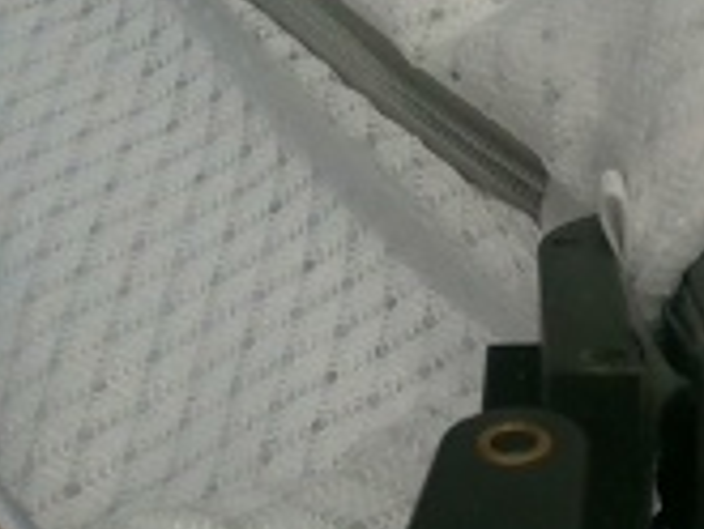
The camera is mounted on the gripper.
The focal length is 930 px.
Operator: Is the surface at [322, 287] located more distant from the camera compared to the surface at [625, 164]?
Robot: Yes.
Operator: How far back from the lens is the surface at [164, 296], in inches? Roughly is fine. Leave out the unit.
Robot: 7
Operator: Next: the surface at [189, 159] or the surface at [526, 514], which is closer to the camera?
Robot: surface at [526, 514]
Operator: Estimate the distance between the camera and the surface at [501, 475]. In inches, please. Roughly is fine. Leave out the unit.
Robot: 3
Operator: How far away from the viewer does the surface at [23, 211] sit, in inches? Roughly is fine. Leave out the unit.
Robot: 8
